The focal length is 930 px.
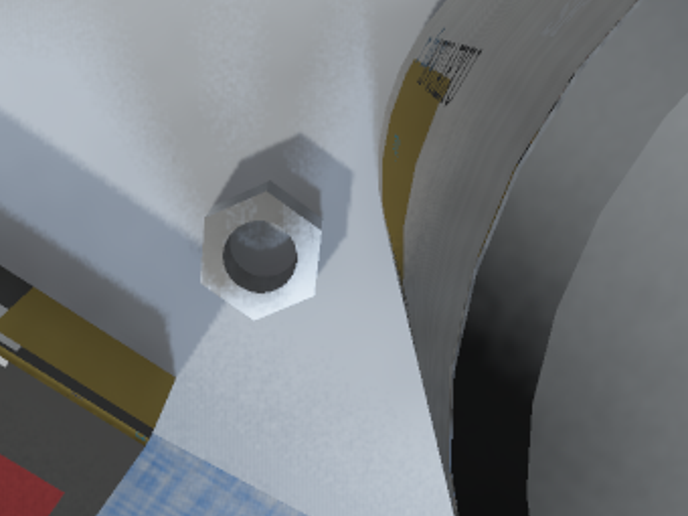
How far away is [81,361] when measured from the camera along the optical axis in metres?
0.153

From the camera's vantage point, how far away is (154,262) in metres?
0.165

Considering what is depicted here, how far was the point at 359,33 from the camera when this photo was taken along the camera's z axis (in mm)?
155

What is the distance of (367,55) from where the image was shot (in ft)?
0.512

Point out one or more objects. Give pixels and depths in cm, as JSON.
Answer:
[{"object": "nut", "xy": [251, 286], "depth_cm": 15.9}]

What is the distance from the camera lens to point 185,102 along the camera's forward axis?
158 millimetres

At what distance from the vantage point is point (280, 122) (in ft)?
0.521

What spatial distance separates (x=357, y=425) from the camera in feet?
0.567

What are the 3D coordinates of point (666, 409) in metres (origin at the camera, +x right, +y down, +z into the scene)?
(0.018, 0.009, 0.053)

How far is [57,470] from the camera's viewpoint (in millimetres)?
145
